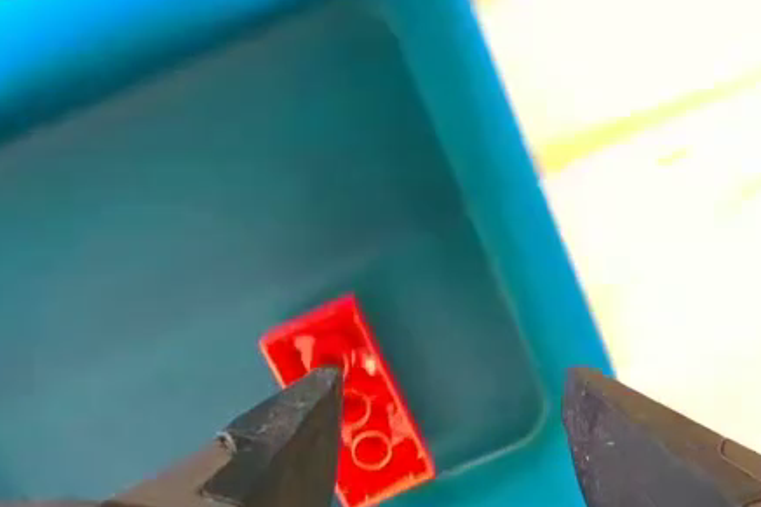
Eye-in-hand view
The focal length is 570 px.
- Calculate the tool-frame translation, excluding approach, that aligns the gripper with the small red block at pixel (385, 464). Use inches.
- 0.7 in left and 2.4 in down
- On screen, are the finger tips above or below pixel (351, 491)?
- above
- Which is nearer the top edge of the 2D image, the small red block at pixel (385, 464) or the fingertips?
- the fingertips
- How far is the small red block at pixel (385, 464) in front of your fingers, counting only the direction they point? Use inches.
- 2.3 in
